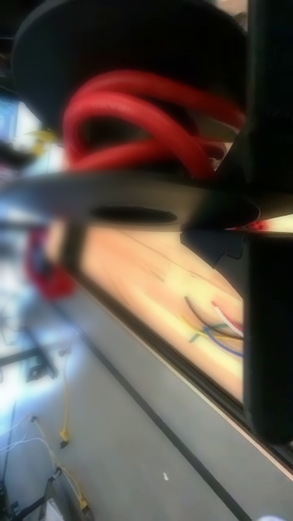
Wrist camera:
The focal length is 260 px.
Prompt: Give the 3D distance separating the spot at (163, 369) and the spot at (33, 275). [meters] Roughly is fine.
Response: approx. 1.4 m

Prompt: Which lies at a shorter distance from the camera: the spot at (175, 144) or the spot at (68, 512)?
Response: the spot at (175, 144)

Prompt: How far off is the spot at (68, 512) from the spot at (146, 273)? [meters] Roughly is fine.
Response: approx. 3.1 m

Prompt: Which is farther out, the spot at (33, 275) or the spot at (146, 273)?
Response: the spot at (33, 275)

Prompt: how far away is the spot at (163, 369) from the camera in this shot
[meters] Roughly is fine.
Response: approx. 1.6 m

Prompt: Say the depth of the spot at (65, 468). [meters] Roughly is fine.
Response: approx. 2.5 m

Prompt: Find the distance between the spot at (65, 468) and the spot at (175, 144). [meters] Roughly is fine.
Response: approx. 3.3 m

